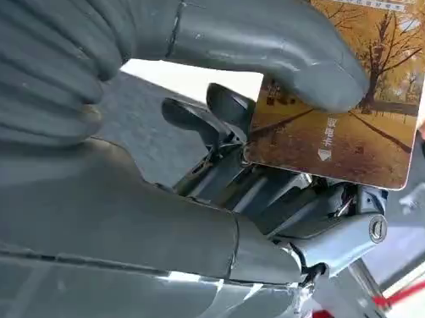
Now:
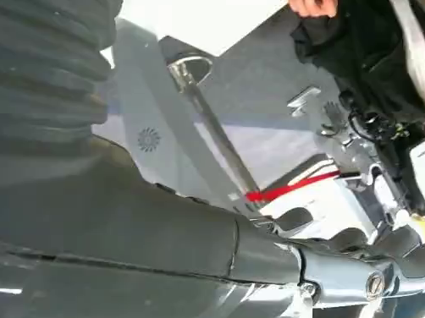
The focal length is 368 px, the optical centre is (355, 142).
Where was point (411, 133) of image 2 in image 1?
out of view
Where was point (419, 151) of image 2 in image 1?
out of view
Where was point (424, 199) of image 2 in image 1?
out of view
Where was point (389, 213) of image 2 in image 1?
out of view
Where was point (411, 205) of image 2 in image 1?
out of view
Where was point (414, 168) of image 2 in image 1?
out of view
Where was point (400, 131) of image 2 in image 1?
out of view
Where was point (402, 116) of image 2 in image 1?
out of view
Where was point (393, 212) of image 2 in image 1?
out of view
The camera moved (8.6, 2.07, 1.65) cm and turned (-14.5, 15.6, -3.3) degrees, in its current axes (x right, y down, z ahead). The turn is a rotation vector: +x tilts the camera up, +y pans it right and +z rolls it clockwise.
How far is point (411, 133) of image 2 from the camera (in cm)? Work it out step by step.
In image 1: out of view, so can't triangulate
Depth by eye ≈ 223.5 cm
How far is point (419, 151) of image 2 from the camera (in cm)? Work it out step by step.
In image 1: out of view, so can't triangulate
Depth by eye ≈ 208.1 cm
